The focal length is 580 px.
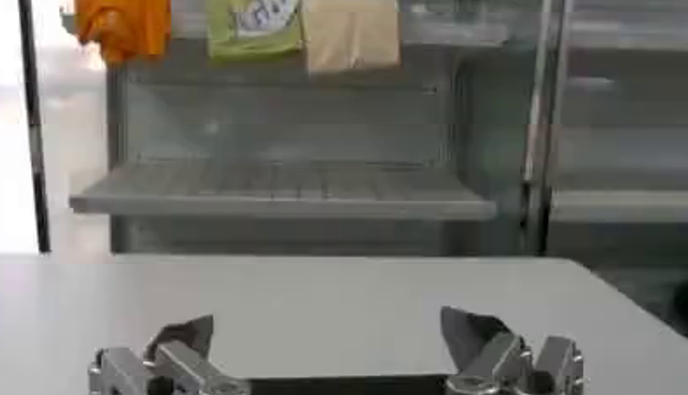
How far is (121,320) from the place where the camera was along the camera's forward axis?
19.81 inches

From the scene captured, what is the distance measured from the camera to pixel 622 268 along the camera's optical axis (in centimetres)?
169.9

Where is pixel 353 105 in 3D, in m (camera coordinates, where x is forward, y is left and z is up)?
(1.567, -0.024, 0.246)

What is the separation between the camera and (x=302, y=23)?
1.149 meters

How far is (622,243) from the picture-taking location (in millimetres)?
1683

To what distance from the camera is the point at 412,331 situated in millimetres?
513

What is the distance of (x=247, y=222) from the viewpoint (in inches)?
61.96

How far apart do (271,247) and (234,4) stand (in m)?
0.686

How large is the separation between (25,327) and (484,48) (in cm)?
102.8

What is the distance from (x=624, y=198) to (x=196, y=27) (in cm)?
104.1

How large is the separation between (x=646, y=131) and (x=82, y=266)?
154.2 cm

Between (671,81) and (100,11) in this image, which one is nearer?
(100,11)

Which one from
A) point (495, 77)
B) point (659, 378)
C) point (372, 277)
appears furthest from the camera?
point (495, 77)

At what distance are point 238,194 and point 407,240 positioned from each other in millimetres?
571

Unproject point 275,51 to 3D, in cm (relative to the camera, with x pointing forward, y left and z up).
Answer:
(114.0, 13.7, 28.7)

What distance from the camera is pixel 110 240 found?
1.556 meters

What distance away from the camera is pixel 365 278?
24.71 inches

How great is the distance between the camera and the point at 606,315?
1.842 ft

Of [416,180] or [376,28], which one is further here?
[416,180]

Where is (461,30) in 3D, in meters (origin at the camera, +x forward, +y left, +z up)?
(1.199, -0.240, 0.341)

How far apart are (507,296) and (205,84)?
114.4 cm

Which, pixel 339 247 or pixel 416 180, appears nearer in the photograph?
pixel 416 180

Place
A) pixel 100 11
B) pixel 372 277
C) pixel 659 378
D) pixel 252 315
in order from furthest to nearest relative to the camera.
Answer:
1. pixel 100 11
2. pixel 372 277
3. pixel 252 315
4. pixel 659 378
